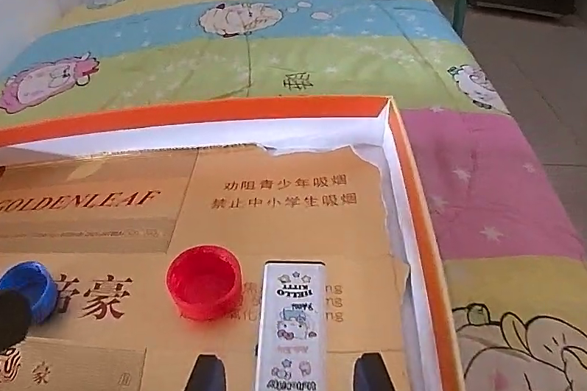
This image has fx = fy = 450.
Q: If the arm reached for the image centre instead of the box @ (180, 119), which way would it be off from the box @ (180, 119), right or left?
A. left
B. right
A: B
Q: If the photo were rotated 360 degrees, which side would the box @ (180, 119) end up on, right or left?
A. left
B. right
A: A
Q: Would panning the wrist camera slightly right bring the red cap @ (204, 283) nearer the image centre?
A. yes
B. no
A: B
